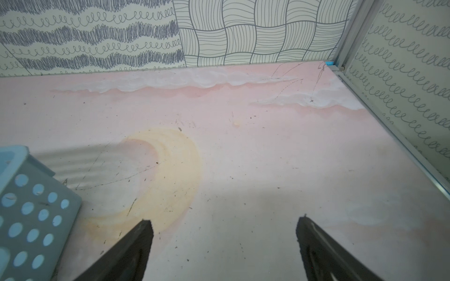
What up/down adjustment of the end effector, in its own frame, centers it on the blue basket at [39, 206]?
down: 20 mm
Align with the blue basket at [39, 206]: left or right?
left
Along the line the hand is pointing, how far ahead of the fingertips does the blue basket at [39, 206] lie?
30 mm
